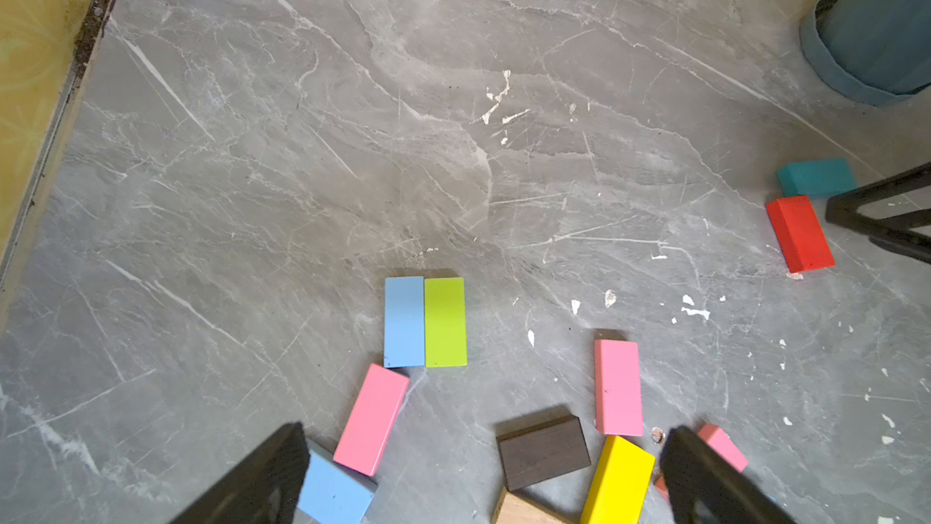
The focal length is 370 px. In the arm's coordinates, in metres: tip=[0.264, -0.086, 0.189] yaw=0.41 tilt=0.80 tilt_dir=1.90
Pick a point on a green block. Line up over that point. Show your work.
Green block: at (443, 290)
Where the gripper would land: (456, 397)
Error right in the picture ≈ -0.012 m
Error up in the picture ≈ 0.071 m
Picture right, in the arm's axes = (cos(yaw), sin(yaw)) = (cos(0.41), sin(0.41)) = (0.917, 0.399)
Picture up, in the arm's axes = (-sin(yaw), cos(yaw)) = (-0.399, 0.917)
Move = error right × picture right + error up × picture up = -0.012 × (0.917, 0.399) + 0.071 × (-0.399, 0.917) = (-0.039, 0.060) m
Goal = tip + move = (0.264, -0.086) + (-0.039, 0.060) = (0.225, -0.026) m
Length of the move = √((-0.039)² + 0.060²) = 0.072 m
Lined up to begin with (within 0.02 m)? 0.072 ≥ 0.02, so no
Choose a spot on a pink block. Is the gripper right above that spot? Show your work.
Pink block: at (363, 441)
Where the gripper would land: (456, 397)
Error right in the picture ≈ -0.062 m
Error up in the picture ≈ -0.024 m
Picture right, in the arm's axes = (cos(yaw), sin(yaw)) = (cos(0.41), sin(0.41)) = (0.917, 0.399)
Picture up, in the arm's axes = (-sin(yaw), cos(yaw)) = (-0.399, 0.917)
Move = error right × picture right + error up × picture up = -0.062 × (0.917, 0.399) + (-0.024) × (-0.399, 0.917) = (-0.047, -0.047) m
Goal = tip + move = (0.264, -0.086) + (-0.047, -0.047) = (0.217, -0.133) m
Length of the move = √((-0.047)² + (-0.047)²) = 0.066 m
Lined up (within 0.02 m)? 0.066 ≥ 0.02, so no
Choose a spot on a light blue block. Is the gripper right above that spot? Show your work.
Light blue block: at (338, 490)
Where the gripper would land: (456, 397)
Error right in the picture ≈ -0.076 m
Error up in the picture ≈ -0.051 m
Picture right, in the arm's axes = (cos(yaw), sin(yaw)) = (cos(0.41), sin(0.41)) = (0.917, 0.399)
Picture up, in the arm's axes = (-sin(yaw), cos(yaw)) = (-0.399, 0.917)
Move = error right × picture right + error up × picture up = -0.076 × (0.917, 0.399) + (-0.051) × (-0.399, 0.917) = (-0.049, -0.077) m
Goal = tip + move = (0.264, -0.086) + (-0.049, -0.077) = (0.215, -0.163) m
Length of the move = √((-0.049)² + (-0.077)²) = 0.091 m
Lined up (within 0.02 m)? 0.091 ≥ 0.02, so no
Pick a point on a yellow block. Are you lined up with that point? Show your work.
Yellow block: at (611, 506)
Where the gripper would land: (456, 397)
Error right in the picture ≈ 0.103 m
Error up in the picture ≈ -0.063 m
Picture right, in the arm's axes = (cos(yaw), sin(yaw)) = (cos(0.41), sin(0.41)) = (0.917, 0.399)
Picture up, in the arm's axes = (-sin(yaw), cos(yaw)) = (-0.399, 0.917)
Move = error right × picture right + error up × picture up = 0.103 × (0.917, 0.399) + (-0.063) × (-0.399, 0.917) = (0.120, -0.017) m
Goal = tip + move = (0.264, -0.086) + (0.120, -0.017) = (0.384, -0.103) m
Length of the move = √(0.120² + (-0.017)²) = 0.121 m
Lined up (within 0.02 m)? 0.121 ≥ 0.02, so no
